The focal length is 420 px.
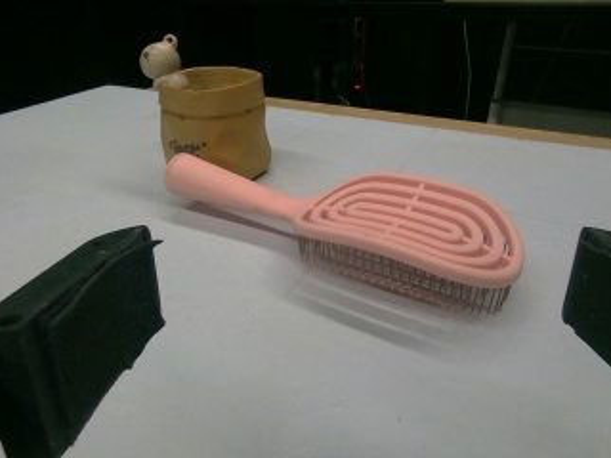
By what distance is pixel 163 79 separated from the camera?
0.962 ft

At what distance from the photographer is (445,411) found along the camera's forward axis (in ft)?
0.49

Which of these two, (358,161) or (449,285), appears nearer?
(449,285)

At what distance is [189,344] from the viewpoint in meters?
0.19

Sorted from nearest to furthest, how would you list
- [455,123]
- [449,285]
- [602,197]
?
[449,285], [602,197], [455,123]

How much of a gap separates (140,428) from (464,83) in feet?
5.55

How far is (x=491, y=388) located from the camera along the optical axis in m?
0.16

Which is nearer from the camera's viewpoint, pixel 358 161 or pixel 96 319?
pixel 96 319

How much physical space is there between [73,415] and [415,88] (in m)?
1.72

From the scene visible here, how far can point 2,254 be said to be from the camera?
0.855ft

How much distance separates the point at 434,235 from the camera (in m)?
0.19

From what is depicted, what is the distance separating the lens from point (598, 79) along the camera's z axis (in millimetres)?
1341

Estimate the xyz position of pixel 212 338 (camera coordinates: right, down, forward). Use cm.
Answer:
(-4.2, 5.0, 19.0)

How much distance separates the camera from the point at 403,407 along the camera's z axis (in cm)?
15.3

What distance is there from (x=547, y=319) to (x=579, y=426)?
55 millimetres

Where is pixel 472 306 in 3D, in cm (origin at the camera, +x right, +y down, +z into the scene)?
(7.9, 3.6, 19.1)

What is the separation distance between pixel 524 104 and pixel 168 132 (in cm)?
154.7

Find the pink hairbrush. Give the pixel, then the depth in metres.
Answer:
(371, 233), 0.201 metres
